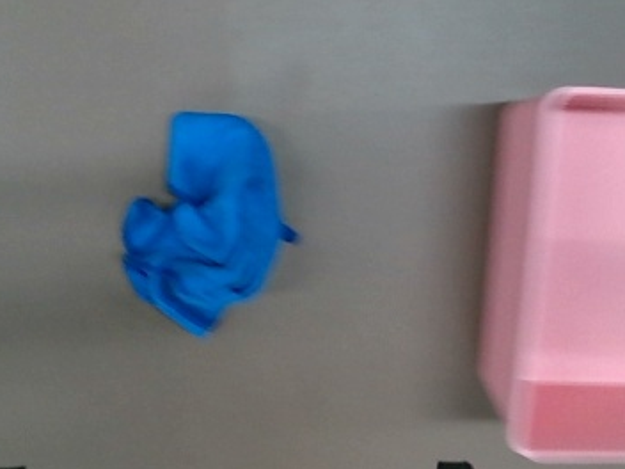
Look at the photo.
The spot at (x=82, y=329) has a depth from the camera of 0.525 meters.
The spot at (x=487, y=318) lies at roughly 0.535 meters from the camera.
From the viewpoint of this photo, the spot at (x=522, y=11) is 0.493 meters away.
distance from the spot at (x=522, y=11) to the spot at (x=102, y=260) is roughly 0.358 meters
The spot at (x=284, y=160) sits 0.508 meters from the camera.
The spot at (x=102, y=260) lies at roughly 0.515 meters from the camera.
